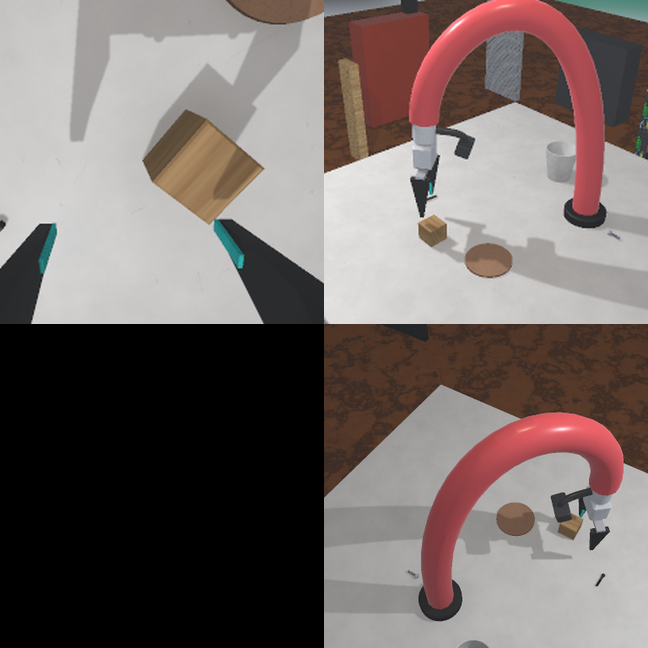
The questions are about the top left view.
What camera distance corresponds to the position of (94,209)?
0.613 feet

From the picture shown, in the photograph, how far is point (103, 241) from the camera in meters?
0.195

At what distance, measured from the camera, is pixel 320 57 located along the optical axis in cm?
18.7

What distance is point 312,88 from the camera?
192 millimetres

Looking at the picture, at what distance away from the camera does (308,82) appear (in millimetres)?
190

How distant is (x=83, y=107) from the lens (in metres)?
0.167

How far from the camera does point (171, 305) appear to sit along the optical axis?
0.222 meters

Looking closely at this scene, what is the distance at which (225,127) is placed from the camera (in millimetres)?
189
